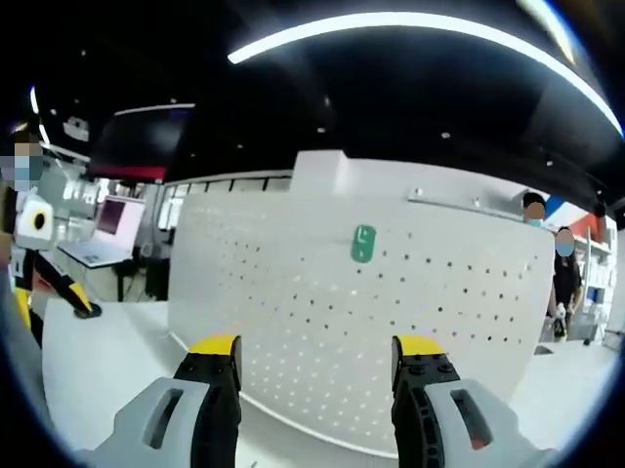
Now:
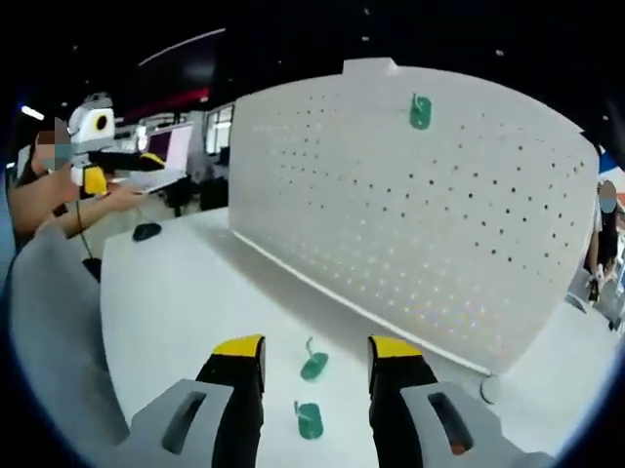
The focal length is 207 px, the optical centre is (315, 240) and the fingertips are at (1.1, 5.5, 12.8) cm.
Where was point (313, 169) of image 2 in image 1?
[253, 283]
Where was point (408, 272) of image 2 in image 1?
[353, 385]
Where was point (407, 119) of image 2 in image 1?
[348, 251]
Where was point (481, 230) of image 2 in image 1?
[433, 336]
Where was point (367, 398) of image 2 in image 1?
out of view
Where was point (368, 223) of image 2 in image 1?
[310, 340]
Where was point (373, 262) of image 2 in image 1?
[315, 377]
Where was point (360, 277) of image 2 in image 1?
[302, 389]
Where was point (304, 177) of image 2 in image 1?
[243, 293]
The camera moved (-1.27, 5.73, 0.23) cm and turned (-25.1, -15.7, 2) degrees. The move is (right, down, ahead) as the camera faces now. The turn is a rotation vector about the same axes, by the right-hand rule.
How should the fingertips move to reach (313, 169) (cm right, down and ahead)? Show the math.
Same point in image 1: (253, 283)
Lens distortion: too large to triangulate
Estimated depth ≈ 31.9 cm
Right of the camera ≈ -0.3 cm
Down from the camera ≈ -11.6 cm
From the fingertips = (right, down, depth) - fingertips = (-0.3, -11.6, 31.9) - (1.1, 5.5, 12.8) = (-1.4, -17.1, 19.1) cm
Is that point where the fingertips would close? no
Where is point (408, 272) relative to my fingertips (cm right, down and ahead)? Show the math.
Same point in image 1: (353, 385)
Lens distortion: too large to triangulate
Estimated depth ≈ 25.9 cm
Right of the camera ≈ 12.6 cm
Down from the camera ≈ 4.3 cm
From the fingertips = (right, down, depth) - fingertips = (12.6, 4.3, 25.9) - (1.1, 5.5, 12.8) = (11.5, -1.2, 13.1) cm
Is that point where the fingertips would close? no
